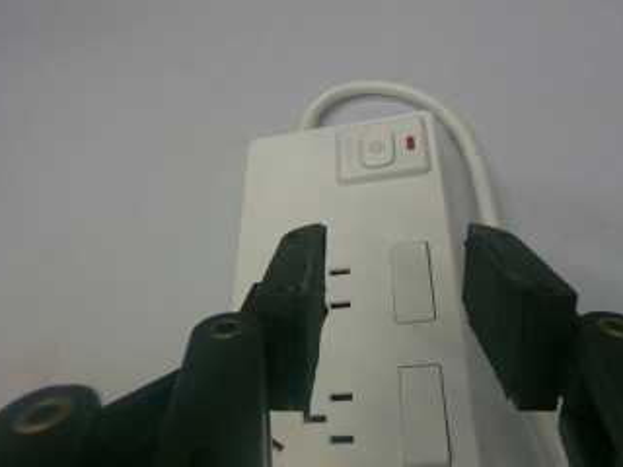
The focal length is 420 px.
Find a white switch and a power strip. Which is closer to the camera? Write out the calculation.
White switch: at (419, 378), depth ≈ 13.5 cm
Power strip: at (347, 178), depth ≈ 17.2 cm
Comparison: 13.5 < 17.2
Closer: white switch
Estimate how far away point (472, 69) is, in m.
0.22
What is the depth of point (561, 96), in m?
0.20
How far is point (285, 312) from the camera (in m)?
0.07
